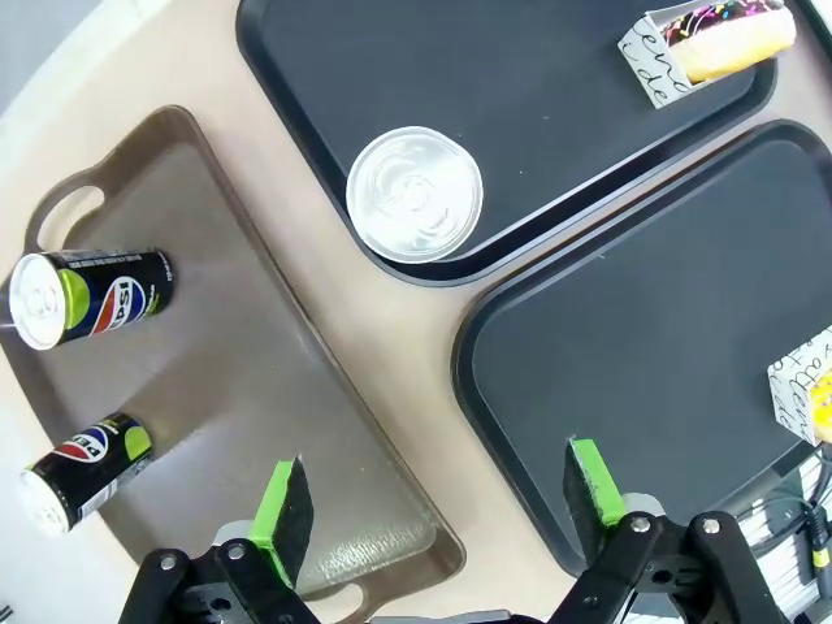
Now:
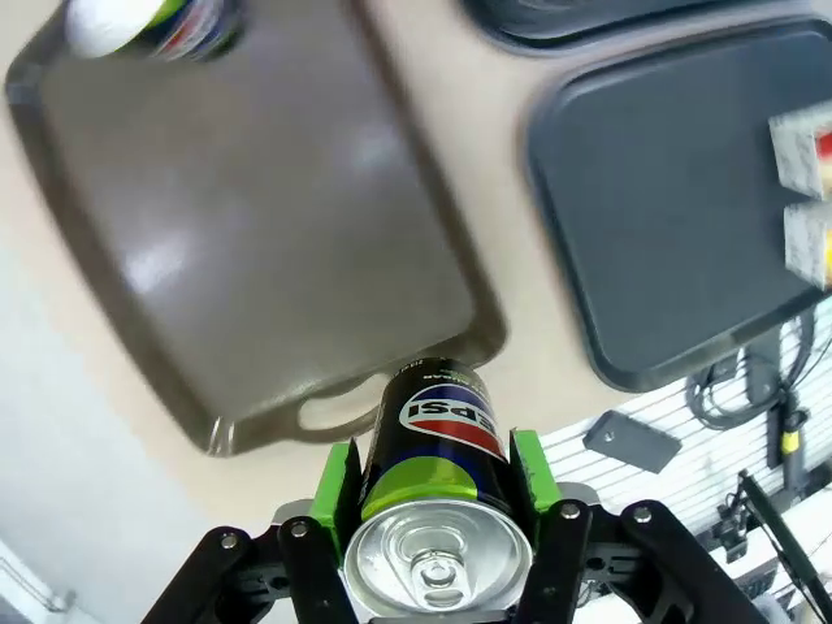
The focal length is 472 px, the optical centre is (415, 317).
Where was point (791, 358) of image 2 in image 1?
[812, 478]
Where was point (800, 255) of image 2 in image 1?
[788, 415]
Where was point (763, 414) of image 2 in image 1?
[789, 538]
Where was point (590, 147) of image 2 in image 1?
[529, 362]
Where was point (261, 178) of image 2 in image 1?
[216, 416]
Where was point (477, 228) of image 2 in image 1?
[421, 455]
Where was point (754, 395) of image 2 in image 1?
[775, 525]
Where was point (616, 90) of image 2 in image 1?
[551, 295]
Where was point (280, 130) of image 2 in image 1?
[224, 373]
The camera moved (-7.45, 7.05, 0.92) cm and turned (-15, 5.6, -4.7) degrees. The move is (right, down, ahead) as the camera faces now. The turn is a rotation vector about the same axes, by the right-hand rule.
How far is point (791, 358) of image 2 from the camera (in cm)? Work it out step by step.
Same point in image 1: (812, 478)
Lens distortion: too large to triangulate
Estimated depth ~ 53.6 cm
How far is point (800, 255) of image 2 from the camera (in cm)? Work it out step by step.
Same point in image 1: (788, 415)
Lens distortion: too large to triangulate
Estimated depth ~ 29.9 cm
